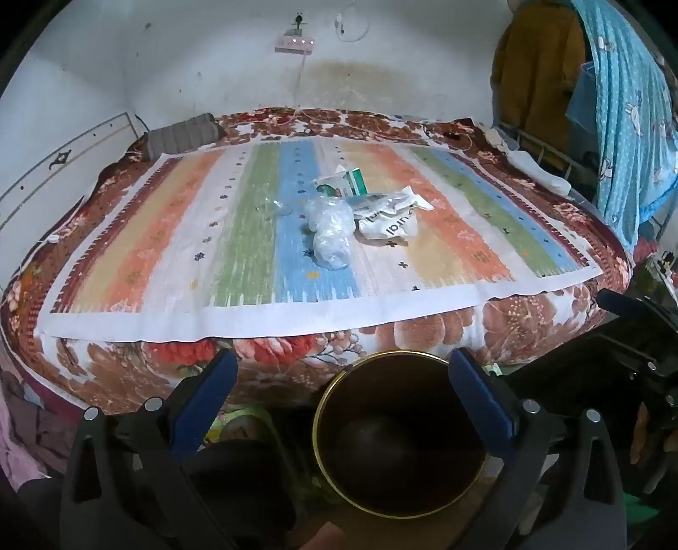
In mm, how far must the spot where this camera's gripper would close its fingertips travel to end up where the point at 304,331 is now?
207

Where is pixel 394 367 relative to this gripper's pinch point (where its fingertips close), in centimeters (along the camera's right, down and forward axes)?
(8.1, 10.4, 25.8)

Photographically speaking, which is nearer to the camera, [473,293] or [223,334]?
[223,334]

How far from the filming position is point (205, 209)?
0.521m

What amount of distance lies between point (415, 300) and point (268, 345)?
21.7cm

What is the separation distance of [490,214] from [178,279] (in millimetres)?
736

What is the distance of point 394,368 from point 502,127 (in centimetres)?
158.4

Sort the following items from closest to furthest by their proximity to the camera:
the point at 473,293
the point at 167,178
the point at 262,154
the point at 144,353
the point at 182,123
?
1. the point at 144,353
2. the point at 473,293
3. the point at 167,178
4. the point at 262,154
5. the point at 182,123

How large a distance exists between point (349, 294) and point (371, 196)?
18.3cm

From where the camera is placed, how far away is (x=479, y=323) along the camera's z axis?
386 millimetres

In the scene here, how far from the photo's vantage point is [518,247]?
0.510m

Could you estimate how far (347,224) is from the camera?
395 millimetres

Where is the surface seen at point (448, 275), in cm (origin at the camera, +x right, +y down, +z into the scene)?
(17.6, -0.7, 40.9)

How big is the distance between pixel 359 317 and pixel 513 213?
0.617m

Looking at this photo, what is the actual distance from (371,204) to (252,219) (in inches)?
9.60

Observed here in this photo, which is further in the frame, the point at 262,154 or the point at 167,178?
the point at 262,154

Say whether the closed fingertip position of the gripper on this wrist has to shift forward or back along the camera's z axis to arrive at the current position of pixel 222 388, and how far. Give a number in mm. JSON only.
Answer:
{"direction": "back", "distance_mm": 38}

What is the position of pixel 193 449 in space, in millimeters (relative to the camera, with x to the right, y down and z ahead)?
(-51, 57, 63)

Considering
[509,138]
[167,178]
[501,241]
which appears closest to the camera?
[501,241]

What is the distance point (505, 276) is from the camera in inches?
17.07

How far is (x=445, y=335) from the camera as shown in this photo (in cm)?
37.4

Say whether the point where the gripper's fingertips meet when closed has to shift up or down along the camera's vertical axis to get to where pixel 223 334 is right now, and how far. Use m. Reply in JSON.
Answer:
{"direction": "down", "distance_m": 0.037}

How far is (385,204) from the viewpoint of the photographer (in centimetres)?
43.1

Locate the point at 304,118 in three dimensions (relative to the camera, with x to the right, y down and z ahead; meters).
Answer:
(-0.193, -0.797, 1.097)

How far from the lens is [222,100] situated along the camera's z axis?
1.010 meters

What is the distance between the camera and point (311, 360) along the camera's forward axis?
0.341 meters
